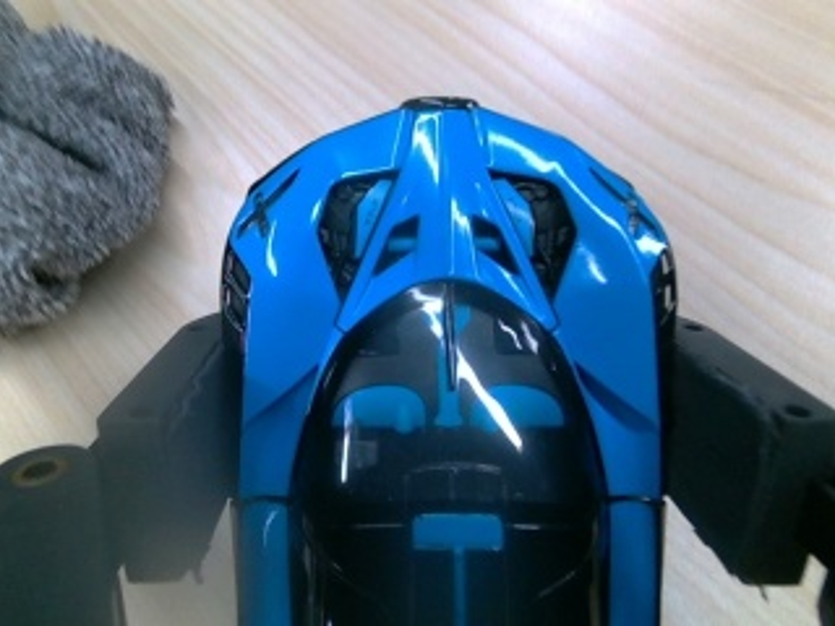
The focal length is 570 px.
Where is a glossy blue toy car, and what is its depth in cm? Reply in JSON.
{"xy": [450, 293], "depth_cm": 7.2}
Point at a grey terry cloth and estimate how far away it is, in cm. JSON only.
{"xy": [19, 183], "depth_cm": 13.0}
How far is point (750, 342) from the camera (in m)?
0.143
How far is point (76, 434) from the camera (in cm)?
14.3
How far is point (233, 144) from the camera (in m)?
0.179
